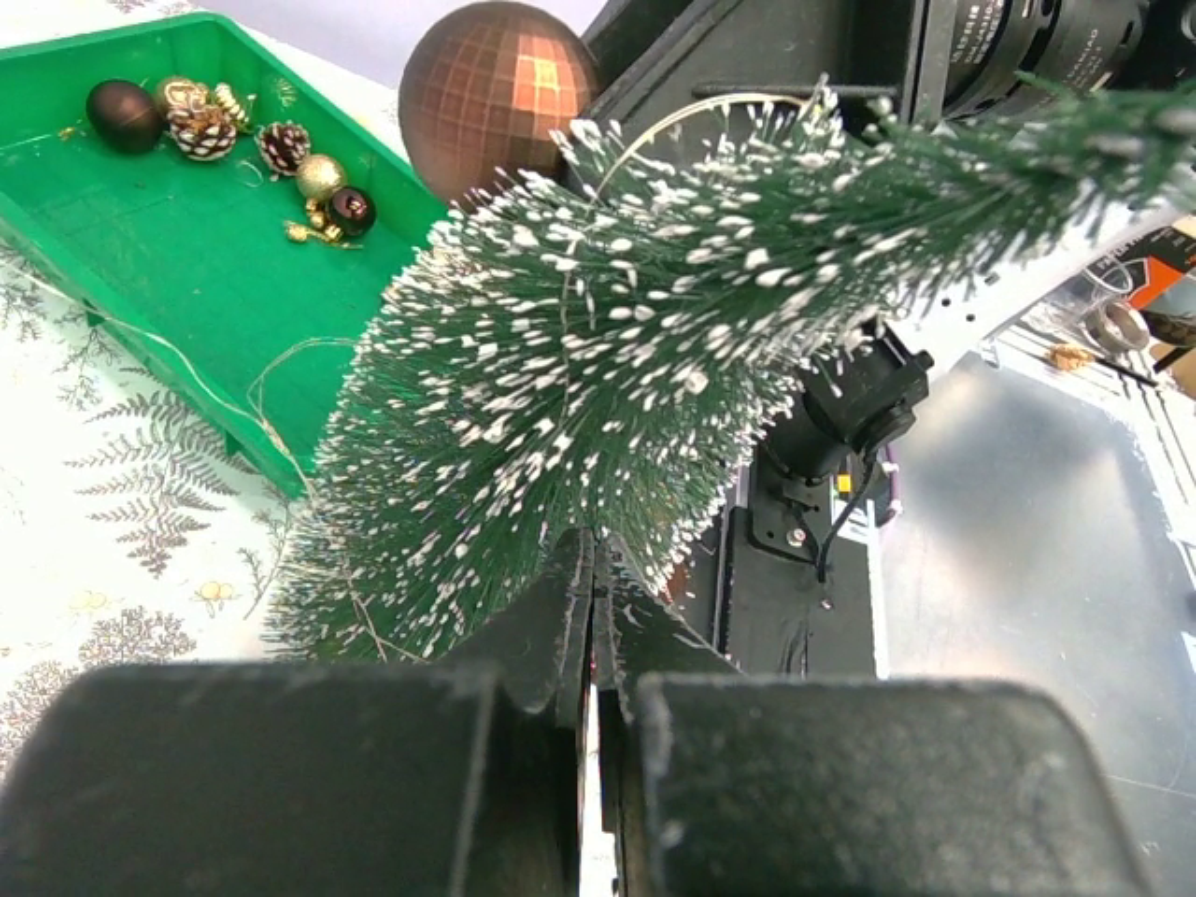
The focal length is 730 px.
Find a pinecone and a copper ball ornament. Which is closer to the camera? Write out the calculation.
Pinecone: at (284, 144), depth ≈ 56.4 cm
Copper ball ornament: at (499, 75), depth ≈ 14.7 cm
Depths: 14.7 < 56.4
Closer: copper ball ornament
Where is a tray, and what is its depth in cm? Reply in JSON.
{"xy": [163, 242], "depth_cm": 50.9}
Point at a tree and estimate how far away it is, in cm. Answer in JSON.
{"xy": [580, 363], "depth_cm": 14.3}
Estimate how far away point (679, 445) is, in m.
0.159
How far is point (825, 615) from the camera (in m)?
0.529
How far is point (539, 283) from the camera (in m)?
0.141
